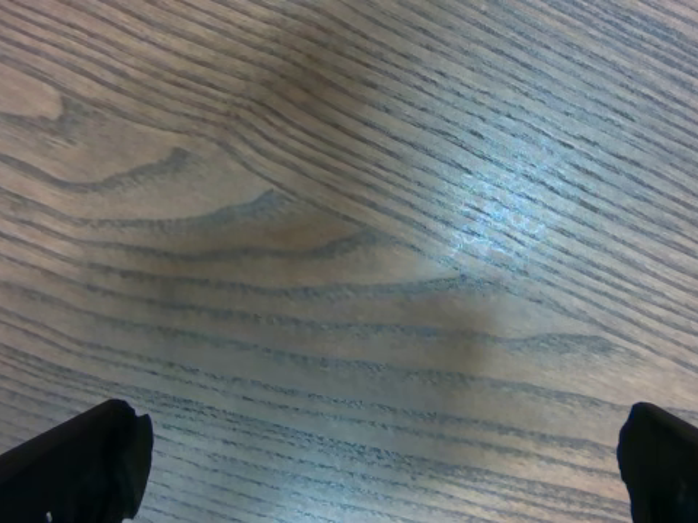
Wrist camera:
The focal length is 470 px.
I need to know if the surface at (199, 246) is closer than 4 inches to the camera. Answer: no
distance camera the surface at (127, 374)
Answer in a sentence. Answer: The camera is separated from the surface at (127, 374) by 6.1 inches.
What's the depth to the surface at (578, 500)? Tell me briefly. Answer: The depth of the surface at (578, 500) is 6.2 inches.
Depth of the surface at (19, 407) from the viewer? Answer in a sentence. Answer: From the viewpoint of this photo, the surface at (19, 407) is 6.2 inches away.
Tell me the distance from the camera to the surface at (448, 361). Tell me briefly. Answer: The surface at (448, 361) sits 6.0 inches from the camera.
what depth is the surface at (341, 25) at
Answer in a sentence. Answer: By my estimate, the surface at (341, 25) is 5.4 inches from the camera.
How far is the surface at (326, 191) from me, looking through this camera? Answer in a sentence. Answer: In this image, the depth of the surface at (326, 191) is roughly 5.7 inches.
